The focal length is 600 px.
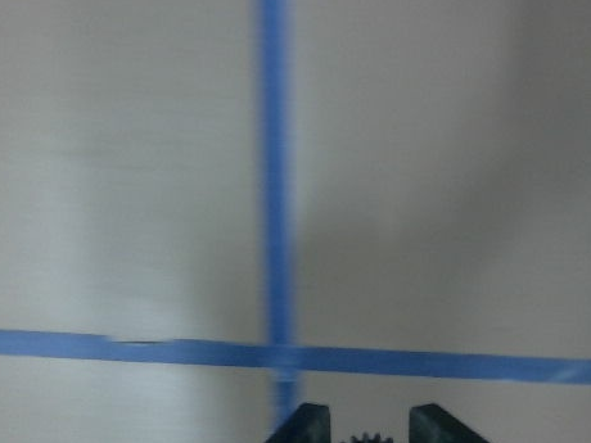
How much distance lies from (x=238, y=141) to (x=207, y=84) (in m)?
0.022

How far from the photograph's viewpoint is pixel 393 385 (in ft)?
0.741

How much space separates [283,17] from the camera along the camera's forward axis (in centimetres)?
19.6

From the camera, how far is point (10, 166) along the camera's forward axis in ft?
0.708

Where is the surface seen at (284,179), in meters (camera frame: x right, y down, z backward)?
(-0.004, -0.015, -0.210)

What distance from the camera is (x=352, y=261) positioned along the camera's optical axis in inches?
8.46

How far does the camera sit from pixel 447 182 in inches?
8.08

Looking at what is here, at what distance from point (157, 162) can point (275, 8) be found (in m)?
0.067

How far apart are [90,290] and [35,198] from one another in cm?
3.9

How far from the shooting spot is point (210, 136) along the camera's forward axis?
0.682 ft

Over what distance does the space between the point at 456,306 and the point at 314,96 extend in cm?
9.2

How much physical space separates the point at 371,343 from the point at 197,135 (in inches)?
3.90

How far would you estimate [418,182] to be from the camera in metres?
0.206

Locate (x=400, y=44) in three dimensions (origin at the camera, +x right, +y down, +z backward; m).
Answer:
(0.035, -0.059, -0.195)

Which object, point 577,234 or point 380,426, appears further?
point 380,426

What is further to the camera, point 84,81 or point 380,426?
point 380,426

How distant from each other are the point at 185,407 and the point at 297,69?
135 millimetres

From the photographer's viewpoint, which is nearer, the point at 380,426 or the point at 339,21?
the point at 339,21

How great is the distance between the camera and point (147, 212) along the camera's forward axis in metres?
0.216

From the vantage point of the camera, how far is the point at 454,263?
21.2cm

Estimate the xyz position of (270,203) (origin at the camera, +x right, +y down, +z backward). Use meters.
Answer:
(-0.009, -0.006, -0.212)
